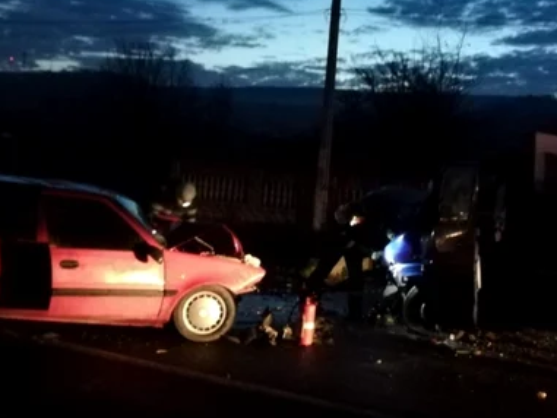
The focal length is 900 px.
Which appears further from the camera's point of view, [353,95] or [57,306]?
[353,95]

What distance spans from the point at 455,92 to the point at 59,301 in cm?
2325

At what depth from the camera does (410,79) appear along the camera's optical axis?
30710 mm

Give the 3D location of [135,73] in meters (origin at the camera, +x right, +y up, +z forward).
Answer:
(-6.00, 5.69, 38.11)

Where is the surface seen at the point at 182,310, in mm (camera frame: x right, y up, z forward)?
(-1038, -1098, 9815)

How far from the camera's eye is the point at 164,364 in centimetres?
878

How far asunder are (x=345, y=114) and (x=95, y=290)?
24816 millimetres

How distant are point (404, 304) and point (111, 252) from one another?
4406 mm

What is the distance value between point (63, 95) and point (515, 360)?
137 ft

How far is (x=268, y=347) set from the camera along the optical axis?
9960 millimetres

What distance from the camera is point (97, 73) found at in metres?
42.7

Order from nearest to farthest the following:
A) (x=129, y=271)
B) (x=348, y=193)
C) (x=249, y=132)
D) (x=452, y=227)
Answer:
(x=129, y=271)
(x=452, y=227)
(x=348, y=193)
(x=249, y=132)

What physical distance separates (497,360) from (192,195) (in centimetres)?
622

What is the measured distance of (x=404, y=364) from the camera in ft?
30.9

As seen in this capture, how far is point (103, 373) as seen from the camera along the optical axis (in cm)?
821

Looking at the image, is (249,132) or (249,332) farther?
(249,132)

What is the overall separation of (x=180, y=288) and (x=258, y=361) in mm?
1225

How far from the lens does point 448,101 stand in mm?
30091

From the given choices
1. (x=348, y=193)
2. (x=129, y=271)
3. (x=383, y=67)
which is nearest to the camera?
(x=129, y=271)

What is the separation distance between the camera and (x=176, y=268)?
9.68 metres

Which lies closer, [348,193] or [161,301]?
[161,301]

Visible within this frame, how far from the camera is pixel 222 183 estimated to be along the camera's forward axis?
20116 mm

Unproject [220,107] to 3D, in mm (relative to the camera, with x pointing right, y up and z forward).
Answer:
(-2765, 4833, 42818)
